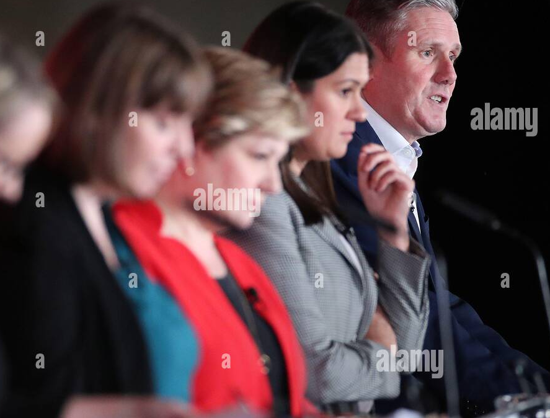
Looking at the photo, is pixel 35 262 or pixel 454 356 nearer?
pixel 35 262

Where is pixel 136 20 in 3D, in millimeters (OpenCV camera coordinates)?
(-259, -352, 4229)

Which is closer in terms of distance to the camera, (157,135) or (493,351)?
(157,135)

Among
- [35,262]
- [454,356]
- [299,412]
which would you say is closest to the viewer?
[35,262]

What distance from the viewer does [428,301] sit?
5707 mm

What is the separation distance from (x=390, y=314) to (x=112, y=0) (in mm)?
1295

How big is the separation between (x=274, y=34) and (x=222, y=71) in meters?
0.55

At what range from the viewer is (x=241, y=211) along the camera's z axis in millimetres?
4703

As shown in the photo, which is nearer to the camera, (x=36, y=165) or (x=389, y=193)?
(x=36, y=165)

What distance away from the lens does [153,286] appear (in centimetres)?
425

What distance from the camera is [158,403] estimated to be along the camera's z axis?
410 centimetres

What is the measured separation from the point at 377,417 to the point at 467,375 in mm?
1061

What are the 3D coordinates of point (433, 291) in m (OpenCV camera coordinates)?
(0.41, 0.21, 5.85)

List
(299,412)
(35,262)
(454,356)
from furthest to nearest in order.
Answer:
(454,356), (299,412), (35,262)

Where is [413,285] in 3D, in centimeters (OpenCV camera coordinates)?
(33, 18, 545)

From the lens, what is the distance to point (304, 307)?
4934mm

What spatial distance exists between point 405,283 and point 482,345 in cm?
82

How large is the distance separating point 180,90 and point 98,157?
24cm

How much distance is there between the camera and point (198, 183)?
458 cm

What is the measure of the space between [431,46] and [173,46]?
179 centimetres

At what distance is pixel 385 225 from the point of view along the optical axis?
5.45 metres

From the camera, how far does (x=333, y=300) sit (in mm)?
5155

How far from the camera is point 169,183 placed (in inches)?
177
